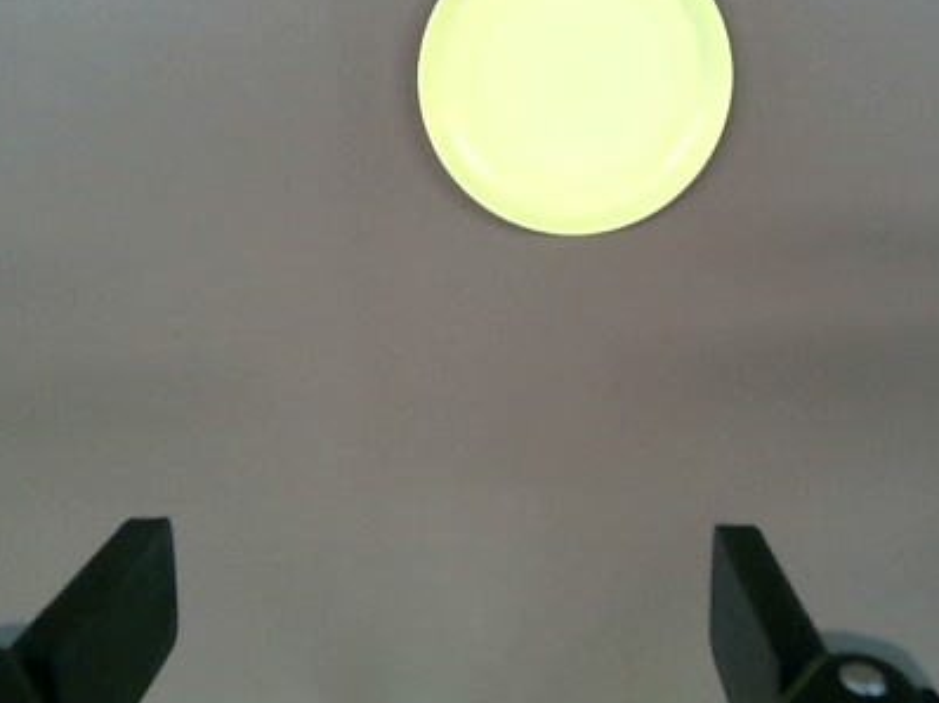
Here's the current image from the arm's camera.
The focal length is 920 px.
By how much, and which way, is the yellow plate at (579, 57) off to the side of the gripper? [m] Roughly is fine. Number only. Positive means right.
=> 0.05
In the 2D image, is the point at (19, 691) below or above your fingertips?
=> below
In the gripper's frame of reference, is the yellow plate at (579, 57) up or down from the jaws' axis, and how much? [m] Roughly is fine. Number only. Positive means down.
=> -0.11
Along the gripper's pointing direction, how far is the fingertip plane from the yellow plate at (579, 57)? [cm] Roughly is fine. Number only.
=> 39
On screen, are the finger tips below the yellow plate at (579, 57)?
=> yes
